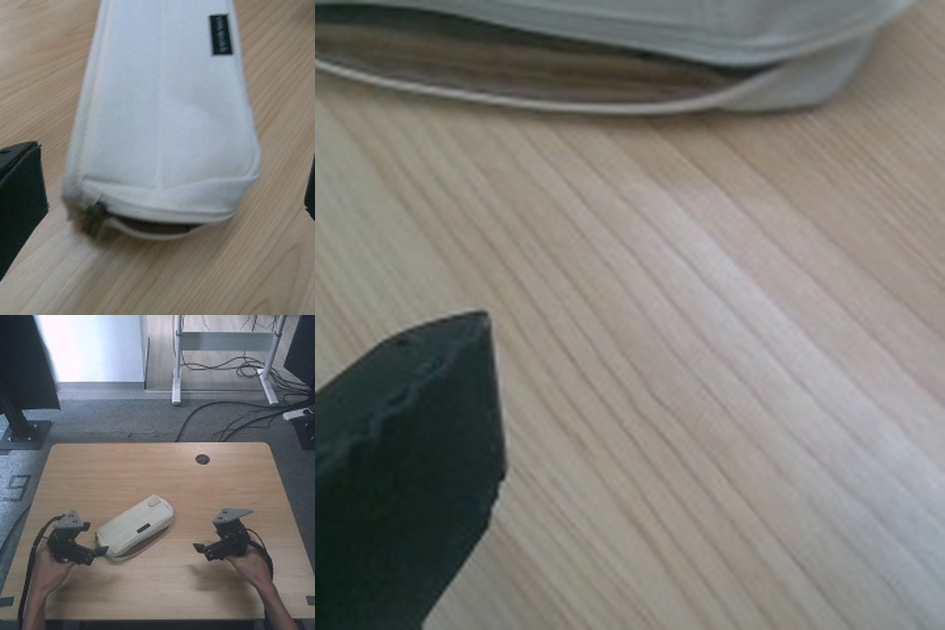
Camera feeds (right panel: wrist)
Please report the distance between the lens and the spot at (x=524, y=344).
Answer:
roughly 7.1 inches
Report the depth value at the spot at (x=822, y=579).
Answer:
roughly 5.5 inches
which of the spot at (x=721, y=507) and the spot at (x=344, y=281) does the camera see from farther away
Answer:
the spot at (x=344, y=281)
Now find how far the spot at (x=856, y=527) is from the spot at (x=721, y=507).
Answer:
roughly 1.1 inches
